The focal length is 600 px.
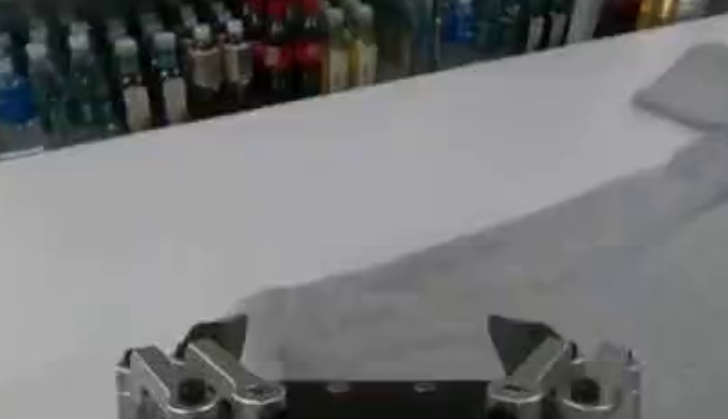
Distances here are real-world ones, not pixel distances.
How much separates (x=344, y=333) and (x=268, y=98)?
1.046 metres

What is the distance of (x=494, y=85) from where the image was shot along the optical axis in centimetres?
47.1

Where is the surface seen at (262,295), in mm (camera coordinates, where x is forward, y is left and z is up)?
(280, 48, -40)

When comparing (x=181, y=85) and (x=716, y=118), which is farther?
(x=181, y=85)

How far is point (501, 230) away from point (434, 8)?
100.2 cm

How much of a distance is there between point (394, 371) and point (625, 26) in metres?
1.699

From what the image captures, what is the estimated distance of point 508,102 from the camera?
17.77 inches

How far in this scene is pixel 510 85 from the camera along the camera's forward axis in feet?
1.548

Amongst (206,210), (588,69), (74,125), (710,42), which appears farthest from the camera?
(74,125)

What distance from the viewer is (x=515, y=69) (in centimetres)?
49.8

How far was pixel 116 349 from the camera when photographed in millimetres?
250

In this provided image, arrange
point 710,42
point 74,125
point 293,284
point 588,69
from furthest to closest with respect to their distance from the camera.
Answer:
point 74,125 → point 710,42 → point 588,69 → point 293,284

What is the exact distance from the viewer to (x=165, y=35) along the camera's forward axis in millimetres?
1109

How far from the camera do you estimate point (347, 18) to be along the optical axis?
1.290 m

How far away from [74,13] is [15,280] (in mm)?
1044

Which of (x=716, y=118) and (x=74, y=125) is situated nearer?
(x=716, y=118)

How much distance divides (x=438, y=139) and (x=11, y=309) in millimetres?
266

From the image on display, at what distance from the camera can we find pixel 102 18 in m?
1.160

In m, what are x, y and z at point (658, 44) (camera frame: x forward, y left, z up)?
(0.558, -0.273, 0.154)

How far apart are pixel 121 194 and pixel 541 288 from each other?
23.4 cm

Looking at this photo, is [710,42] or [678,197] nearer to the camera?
[678,197]

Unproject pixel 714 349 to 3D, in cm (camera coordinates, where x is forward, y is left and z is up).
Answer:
(26.6, -15.1, -6.0)

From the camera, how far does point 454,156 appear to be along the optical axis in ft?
1.262
